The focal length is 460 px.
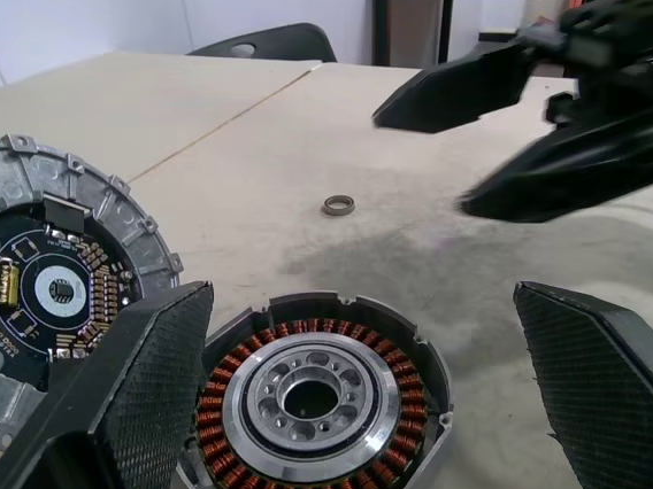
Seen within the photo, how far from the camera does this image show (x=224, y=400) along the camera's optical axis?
14.8 centimetres

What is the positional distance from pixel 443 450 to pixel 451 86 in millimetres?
148

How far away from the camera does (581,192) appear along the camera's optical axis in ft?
0.46

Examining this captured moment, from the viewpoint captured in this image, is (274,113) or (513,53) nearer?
(513,53)

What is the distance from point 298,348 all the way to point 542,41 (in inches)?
5.91

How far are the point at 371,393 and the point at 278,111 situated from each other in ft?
1.19

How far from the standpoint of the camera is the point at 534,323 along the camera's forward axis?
3.73 inches

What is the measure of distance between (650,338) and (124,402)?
7.9 centimetres

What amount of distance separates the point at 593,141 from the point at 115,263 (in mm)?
156

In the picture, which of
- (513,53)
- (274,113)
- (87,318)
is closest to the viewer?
(87,318)

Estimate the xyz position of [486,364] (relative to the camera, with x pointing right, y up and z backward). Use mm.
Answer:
(67, -51, -188)

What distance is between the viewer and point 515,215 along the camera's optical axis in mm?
146

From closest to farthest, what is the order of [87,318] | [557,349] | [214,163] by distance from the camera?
[557,349] < [87,318] < [214,163]

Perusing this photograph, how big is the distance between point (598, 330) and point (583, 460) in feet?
0.08

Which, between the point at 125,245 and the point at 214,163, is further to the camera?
the point at 214,163

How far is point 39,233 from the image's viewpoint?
0.421 ft

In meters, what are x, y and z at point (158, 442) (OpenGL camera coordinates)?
(-0.027, -0.032, -0.072)

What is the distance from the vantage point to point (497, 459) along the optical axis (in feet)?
0.51

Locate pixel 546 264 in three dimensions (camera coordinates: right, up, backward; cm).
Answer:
(11.8, -1.1, -24.1)

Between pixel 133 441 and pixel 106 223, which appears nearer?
pixel 133 441

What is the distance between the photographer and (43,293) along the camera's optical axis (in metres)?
0.12

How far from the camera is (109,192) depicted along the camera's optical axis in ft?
0.50

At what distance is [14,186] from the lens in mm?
122
